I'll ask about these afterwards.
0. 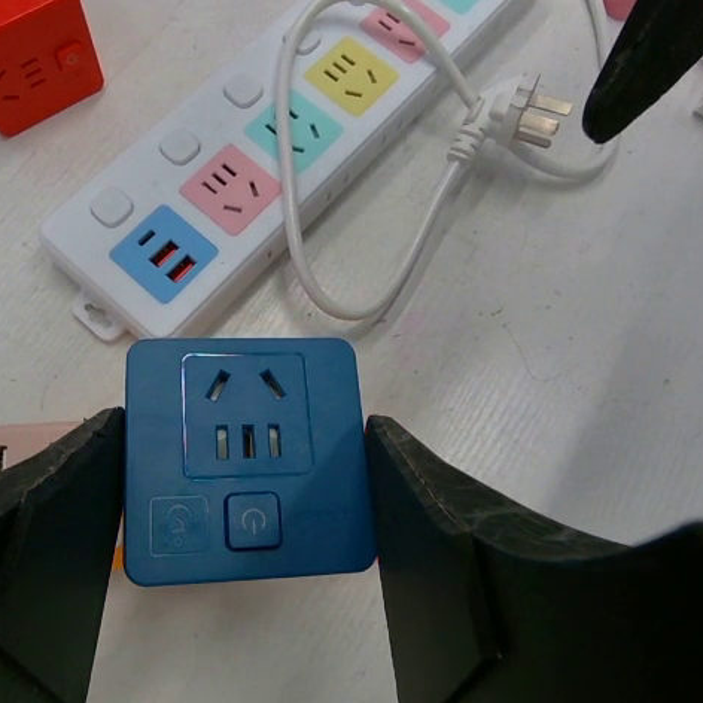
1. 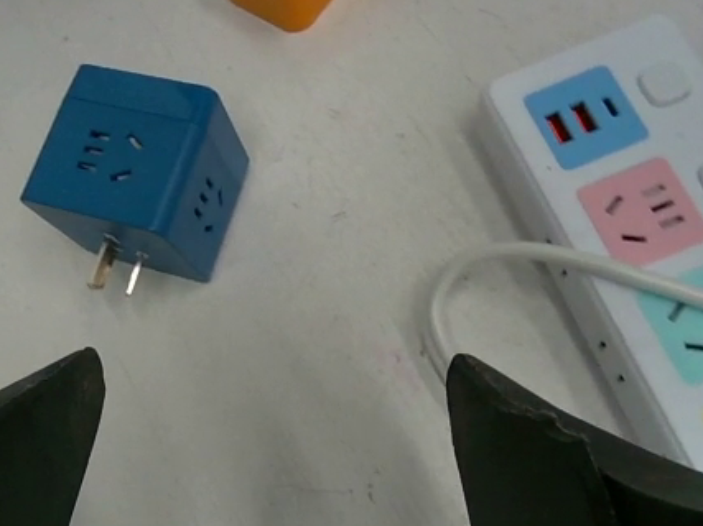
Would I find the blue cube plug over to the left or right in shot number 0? left
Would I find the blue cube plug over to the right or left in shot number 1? left
